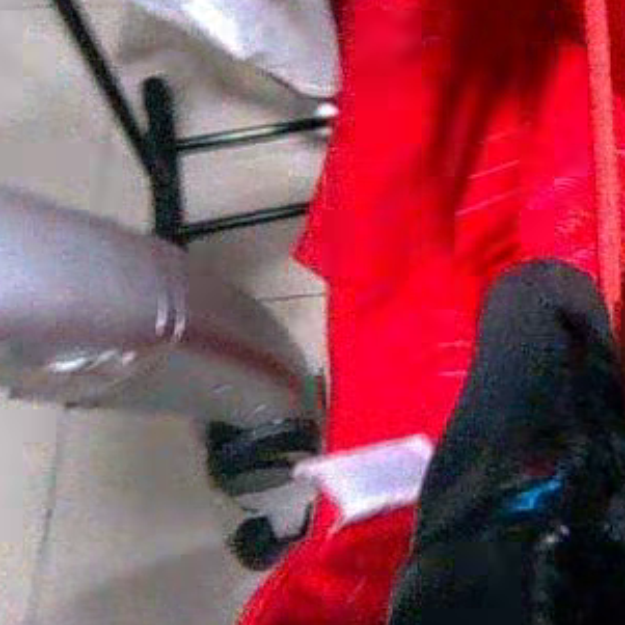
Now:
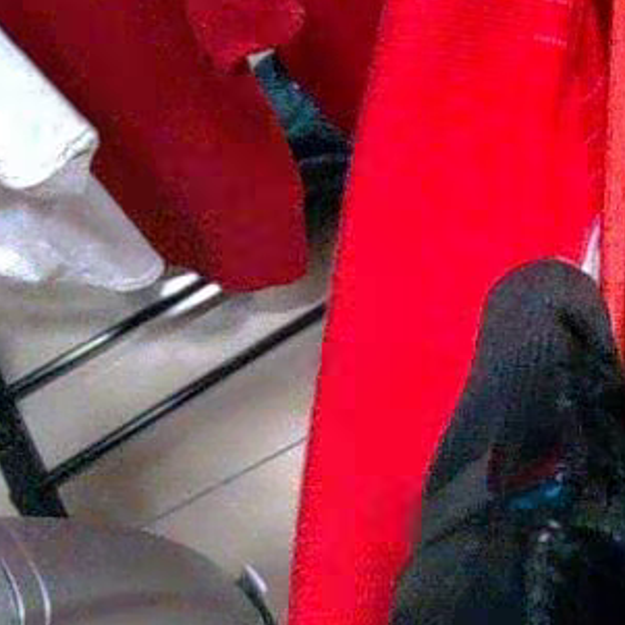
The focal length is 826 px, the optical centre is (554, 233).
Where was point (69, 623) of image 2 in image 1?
[189, 347]
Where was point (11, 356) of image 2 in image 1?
[190, 115]
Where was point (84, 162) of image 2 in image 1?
out of view
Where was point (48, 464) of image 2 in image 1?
[191, 217]
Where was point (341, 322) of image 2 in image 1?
moved
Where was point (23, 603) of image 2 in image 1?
[166, 315]
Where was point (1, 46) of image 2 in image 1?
out of view
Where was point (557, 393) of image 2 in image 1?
on the gripper
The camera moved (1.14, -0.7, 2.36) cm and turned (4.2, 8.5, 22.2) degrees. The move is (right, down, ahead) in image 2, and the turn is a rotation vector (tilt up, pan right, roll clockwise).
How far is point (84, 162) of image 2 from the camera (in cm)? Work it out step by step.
Match in image 1: out of view, so can't triangulate
Depth: about 64.0 cm
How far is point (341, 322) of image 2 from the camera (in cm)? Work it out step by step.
Match in image 1: it moved, so can't triangulate
Depth: about 12.7 cm
